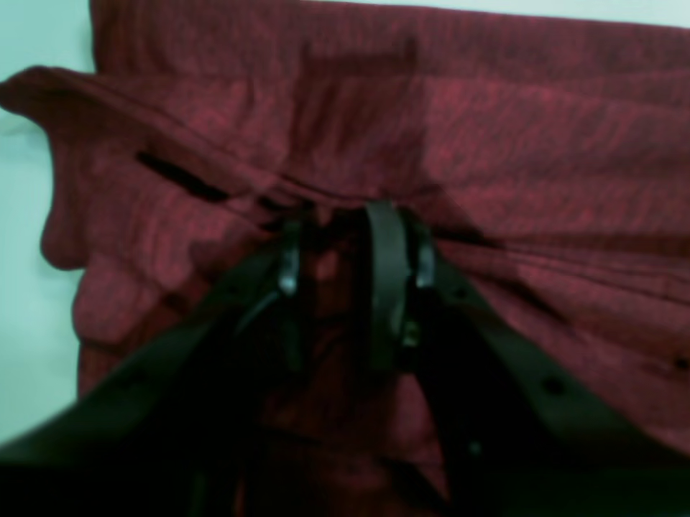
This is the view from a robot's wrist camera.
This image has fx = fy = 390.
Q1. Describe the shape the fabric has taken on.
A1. Irregular, with folds and wrinkles

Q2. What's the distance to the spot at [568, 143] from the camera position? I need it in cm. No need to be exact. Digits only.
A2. 12

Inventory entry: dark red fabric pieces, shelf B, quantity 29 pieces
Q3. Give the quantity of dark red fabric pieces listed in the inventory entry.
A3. 29 pieces

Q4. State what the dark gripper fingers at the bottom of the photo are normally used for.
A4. They are used for grasping and holding objects.

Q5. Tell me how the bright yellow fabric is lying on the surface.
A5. The fabric is dark red rather than bright yellow, and it lies wrinkled on the pale surface.

